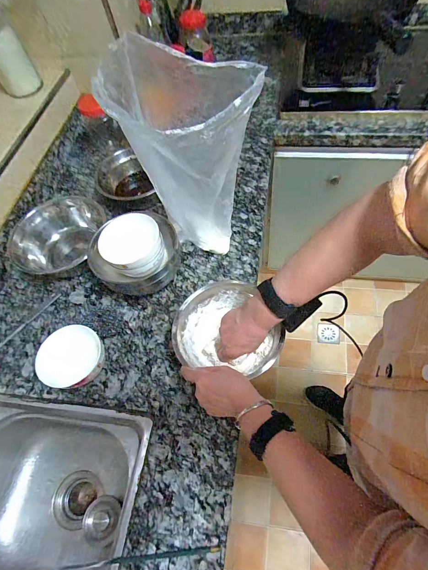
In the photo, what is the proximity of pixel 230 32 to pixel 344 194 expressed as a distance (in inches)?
31.21

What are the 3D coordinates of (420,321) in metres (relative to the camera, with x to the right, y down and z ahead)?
(0.170, 0.032, 0.215)

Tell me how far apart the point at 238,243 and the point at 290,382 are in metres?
0.804

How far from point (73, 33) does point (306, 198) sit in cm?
81.6

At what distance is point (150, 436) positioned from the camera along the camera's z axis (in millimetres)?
475

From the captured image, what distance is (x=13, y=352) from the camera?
1.992 ft

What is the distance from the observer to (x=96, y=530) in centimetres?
52.2

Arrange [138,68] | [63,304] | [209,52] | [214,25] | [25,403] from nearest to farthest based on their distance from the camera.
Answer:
[138,68] → [25,403] → [63,304] → [209,52] → [214,25]

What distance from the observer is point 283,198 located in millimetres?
1064

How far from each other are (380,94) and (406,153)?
196 millimetres

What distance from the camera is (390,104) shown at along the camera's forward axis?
902mm

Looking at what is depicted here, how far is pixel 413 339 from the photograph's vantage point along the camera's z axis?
0.213m

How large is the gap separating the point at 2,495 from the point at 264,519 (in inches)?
34.50

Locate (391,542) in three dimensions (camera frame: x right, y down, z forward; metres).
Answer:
(0.145, 0.210, 0.191)

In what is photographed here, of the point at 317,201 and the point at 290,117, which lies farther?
the point at 317,201

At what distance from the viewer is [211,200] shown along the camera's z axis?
0.571 metres

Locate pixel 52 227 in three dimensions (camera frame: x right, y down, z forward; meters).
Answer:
(-0.372, -0.121, 0.714)

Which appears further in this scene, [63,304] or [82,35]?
[82,35]

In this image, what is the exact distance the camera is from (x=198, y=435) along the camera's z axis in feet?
1.520

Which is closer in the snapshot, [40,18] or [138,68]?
[138,68]

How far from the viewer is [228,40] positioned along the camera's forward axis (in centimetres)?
120.8

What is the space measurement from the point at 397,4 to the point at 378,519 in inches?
58.87

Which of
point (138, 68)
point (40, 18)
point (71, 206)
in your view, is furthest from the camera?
point (40, 18)
